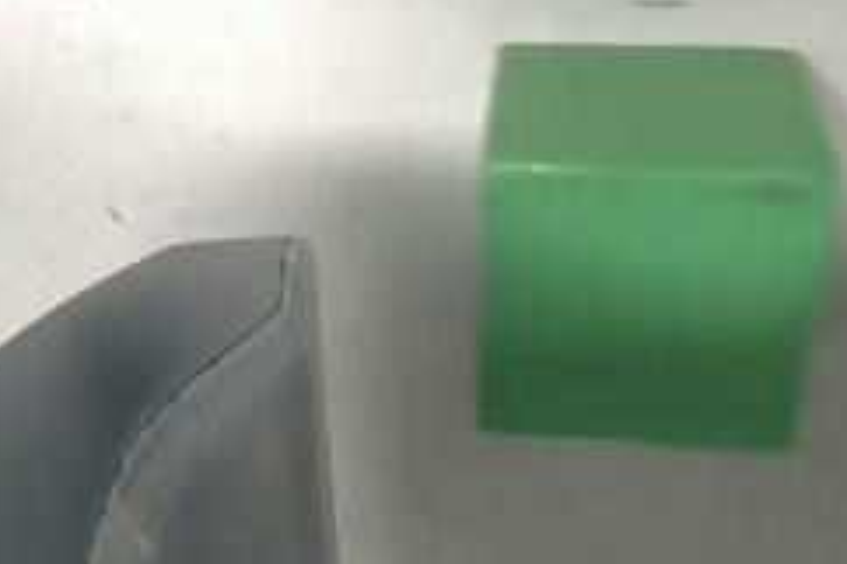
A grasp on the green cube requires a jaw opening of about 39 millimetres.
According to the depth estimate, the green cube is 157 millimetres from the camera.
